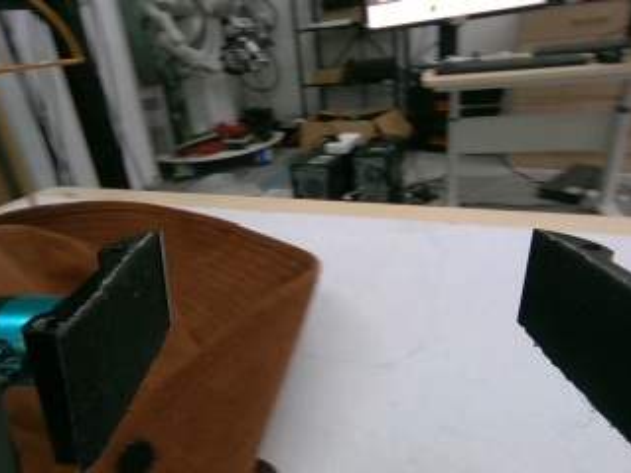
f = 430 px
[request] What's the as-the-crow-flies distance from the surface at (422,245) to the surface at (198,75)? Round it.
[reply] 284 centimeters
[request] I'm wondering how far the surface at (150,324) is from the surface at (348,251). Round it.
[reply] 29 centimeters
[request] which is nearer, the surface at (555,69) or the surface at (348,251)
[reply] the surface at (348,251)
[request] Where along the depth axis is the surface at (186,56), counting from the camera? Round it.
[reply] 265 centimeters
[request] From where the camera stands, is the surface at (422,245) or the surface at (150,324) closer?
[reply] the surface at (150,324)
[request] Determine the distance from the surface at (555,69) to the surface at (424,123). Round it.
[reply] 156 centimeters
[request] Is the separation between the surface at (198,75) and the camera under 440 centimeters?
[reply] yes
